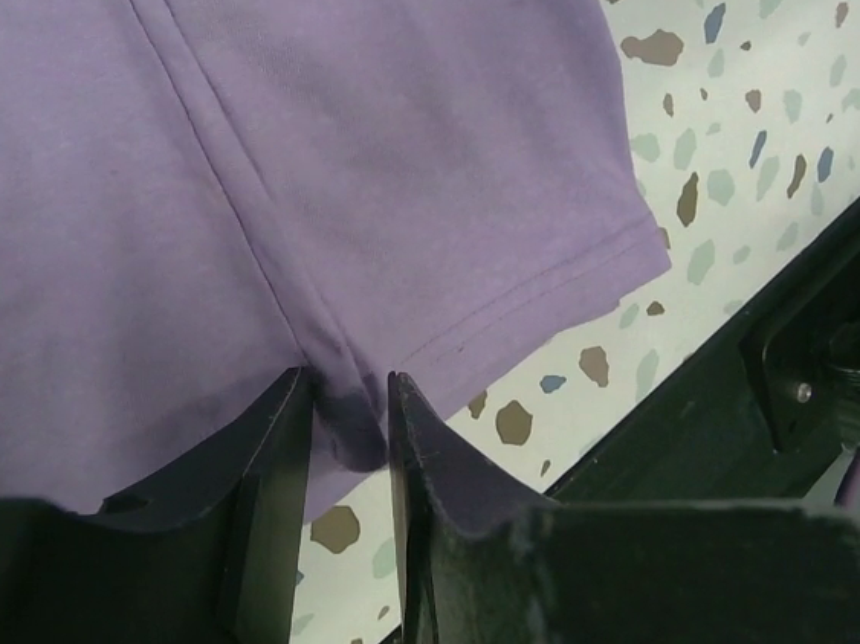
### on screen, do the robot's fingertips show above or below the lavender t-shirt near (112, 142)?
Below.

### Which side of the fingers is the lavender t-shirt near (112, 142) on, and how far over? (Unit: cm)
5.1 centimetres to the left.

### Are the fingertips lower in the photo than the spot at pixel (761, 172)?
Yes.

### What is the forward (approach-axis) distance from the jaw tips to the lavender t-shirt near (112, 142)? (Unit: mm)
Approx. 31 millimetres.

